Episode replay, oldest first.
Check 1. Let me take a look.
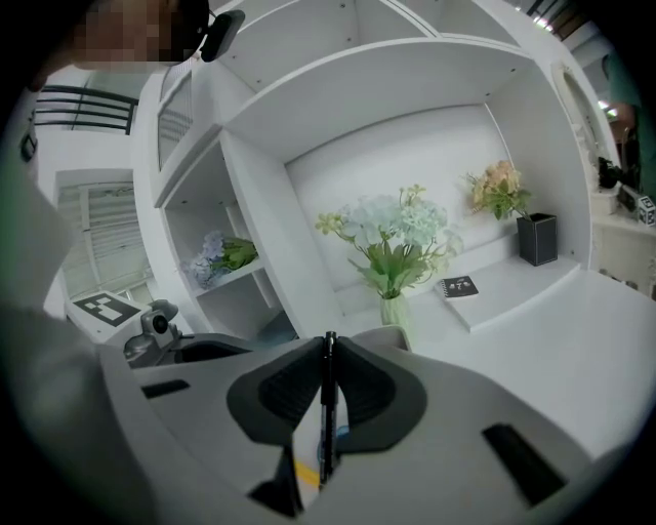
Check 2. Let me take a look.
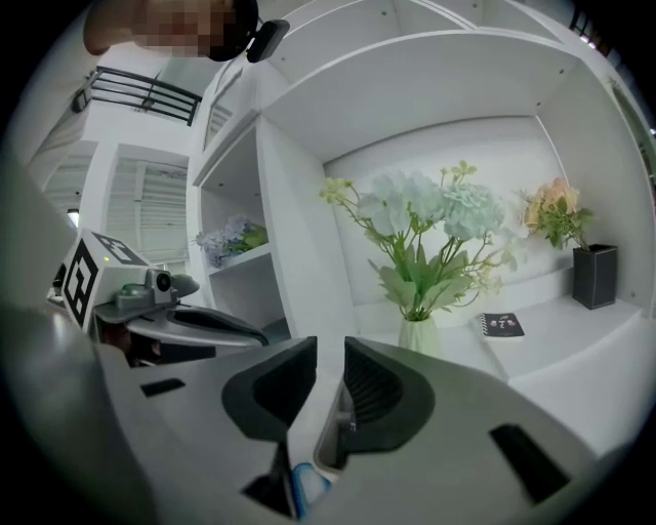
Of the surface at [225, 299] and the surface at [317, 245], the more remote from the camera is the surface at [225, 299].
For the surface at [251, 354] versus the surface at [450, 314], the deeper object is the surface at [450, 314].
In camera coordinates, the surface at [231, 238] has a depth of 11.9 inches.
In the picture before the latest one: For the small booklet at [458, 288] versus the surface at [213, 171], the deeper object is the small booklet at [458, 288].
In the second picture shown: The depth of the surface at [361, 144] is 13.8 inches.
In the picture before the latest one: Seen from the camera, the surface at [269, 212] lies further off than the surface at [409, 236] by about 5.1 inches.
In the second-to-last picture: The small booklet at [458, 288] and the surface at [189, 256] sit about 27.2 inches from each other.
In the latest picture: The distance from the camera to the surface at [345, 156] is 15.5 inches.
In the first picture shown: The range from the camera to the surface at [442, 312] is 12.2 inches.
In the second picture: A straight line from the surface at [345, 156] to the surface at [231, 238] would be 14.5 inches long.
